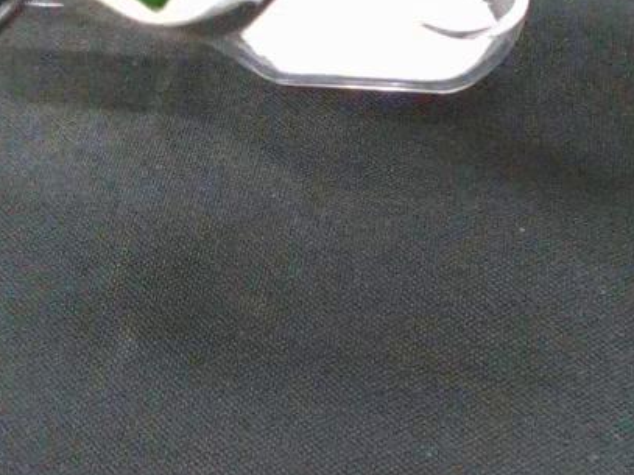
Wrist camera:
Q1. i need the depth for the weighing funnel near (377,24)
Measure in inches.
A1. 7.2 inches

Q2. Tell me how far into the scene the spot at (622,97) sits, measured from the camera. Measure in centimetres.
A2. 18.2 centimetres

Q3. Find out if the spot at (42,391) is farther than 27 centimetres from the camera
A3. No

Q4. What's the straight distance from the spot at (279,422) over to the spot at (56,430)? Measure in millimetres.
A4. 36 millimetres

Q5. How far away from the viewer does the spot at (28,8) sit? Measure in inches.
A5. 8.2 inches

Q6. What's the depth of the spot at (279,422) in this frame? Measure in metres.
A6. 0.153 metres

